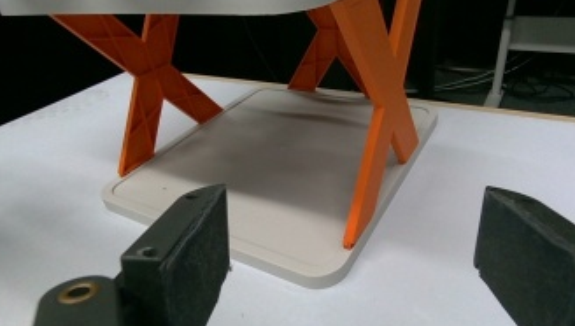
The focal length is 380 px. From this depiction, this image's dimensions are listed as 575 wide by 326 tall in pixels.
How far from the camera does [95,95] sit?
607mm

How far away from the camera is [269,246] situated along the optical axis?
26.3 centimetres

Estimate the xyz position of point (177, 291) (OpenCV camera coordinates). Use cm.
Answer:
(-2.0, 2.4, 7.0)

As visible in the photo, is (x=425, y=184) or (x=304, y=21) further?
(x=304, y=21)

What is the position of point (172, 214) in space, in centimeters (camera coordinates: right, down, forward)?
(-2.5, 1.1, 8.4)

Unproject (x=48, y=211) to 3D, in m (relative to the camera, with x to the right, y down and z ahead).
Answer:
(-0.215, 0.044, 0.357)

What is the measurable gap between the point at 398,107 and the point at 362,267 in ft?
0.369

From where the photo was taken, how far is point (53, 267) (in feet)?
0.964

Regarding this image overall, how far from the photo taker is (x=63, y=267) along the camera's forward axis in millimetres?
292

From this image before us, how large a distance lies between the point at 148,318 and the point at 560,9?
2112 mm

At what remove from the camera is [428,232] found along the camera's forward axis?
26.5 centimetres

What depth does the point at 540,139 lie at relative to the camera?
13.49 inches

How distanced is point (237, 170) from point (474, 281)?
0.216m

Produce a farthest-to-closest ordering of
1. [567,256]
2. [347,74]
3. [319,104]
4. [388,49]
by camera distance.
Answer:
1. [347,74]
2. [319,104]
3. [388,49]
4. [567,256]

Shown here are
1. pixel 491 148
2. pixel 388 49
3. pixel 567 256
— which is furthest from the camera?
pixel 491 148

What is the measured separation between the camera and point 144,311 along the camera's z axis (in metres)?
0.068

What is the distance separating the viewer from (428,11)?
1515mm

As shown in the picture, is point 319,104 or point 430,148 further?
point 319,104

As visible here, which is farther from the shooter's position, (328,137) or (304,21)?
(304,21)

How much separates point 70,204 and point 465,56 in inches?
85.25

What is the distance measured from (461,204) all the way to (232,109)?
0.287m

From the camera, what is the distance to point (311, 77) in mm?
470

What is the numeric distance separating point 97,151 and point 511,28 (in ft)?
5.953
